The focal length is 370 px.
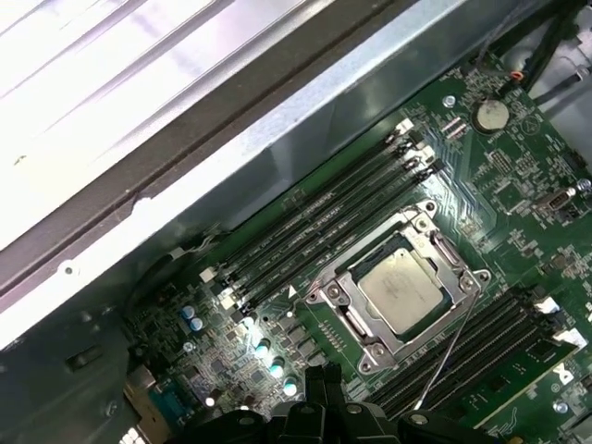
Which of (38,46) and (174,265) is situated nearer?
(174,265)

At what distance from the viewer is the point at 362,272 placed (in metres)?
0.228

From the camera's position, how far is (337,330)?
23.1cm

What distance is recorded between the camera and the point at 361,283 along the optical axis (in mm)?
224

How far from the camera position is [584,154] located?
0.247 meters

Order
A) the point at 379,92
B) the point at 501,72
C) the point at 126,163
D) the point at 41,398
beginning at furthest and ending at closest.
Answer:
the point at 501,72 > the point at 379,92 > the point at 41,398 > the point at 126,163

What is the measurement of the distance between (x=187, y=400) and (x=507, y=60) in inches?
12.34

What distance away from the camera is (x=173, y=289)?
23.4 centimetres

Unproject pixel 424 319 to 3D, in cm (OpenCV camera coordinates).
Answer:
(8.0, 5.7, 22.7)

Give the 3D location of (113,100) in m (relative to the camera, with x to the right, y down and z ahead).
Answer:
(-0.131, -0.092, 0.262)

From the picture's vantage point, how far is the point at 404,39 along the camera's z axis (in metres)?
0.087

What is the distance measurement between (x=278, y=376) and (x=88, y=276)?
16.3cm

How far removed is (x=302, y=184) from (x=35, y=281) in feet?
0.549

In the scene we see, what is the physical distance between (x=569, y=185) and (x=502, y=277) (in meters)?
0.073

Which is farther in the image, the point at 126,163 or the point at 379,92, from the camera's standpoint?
the point at 379,92

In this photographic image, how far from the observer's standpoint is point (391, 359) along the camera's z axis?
0.227m

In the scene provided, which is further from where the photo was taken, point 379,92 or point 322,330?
point 322,330

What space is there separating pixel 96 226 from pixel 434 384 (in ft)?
0.709

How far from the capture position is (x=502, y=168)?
9.19 inches

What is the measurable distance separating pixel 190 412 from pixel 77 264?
177 mm

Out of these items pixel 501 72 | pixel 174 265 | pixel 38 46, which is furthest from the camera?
pixel 38 46

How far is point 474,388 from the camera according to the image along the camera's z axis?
221 mm

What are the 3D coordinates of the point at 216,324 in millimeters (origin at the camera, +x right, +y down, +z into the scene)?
(-49, 61, 233)
